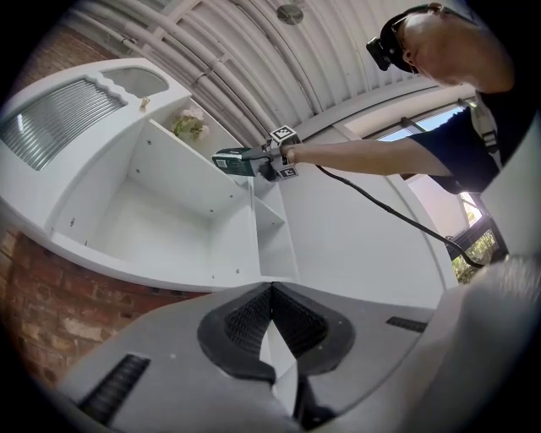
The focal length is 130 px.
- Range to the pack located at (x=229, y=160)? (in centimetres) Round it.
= 41
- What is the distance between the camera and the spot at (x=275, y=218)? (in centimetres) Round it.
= 66
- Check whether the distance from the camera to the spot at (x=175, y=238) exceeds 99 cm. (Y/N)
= N
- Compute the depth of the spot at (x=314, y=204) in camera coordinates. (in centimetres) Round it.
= 103
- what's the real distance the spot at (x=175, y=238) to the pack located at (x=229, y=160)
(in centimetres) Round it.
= 34
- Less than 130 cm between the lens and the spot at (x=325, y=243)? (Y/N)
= Y
